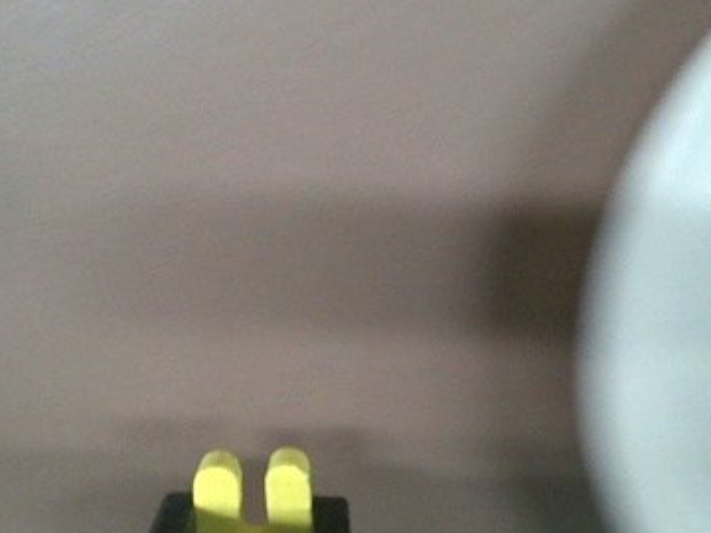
Can you tell how far the point at <563, 510> is from the camera in mm? Just the number.
Answer:
192
Distance of the point at <315, 115> from the lens in mm? Just the number.
Answer:
168
How far is the point at <97, 486> from where the picture was taken in mm? Just the number.
Answer:
183
At what distance from the camera does the point at <642, 60> appear in mm? Just the number.
Answer:
170
Report the depth value at the point at <299, 2>. (Unit: mm) Just the number.
Answer:
163
how far away is the point at <571, 42> from the camera in this shot
(Unit: mm) Just the number.
Answer:
169
